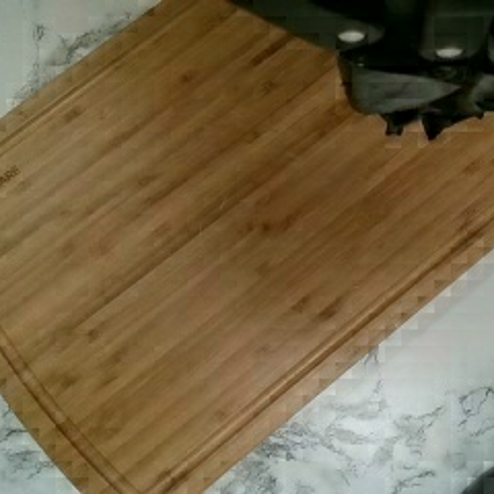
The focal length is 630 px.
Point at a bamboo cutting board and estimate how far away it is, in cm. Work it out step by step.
Position in the image: (250, 256)
Edge pixels: (103, 45), (363, 353)
Size in the image = √((363 − 103)² + (353 − 45)²) = 403 px
Actual size ≈ 29.3 cm
Distance = focal length × actual size ÷ size in the image = 630 × 29.3 ÷ 403 = 45.8 cm
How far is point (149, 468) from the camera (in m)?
0.412
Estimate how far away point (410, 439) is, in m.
0.421
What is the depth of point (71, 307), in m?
0.432
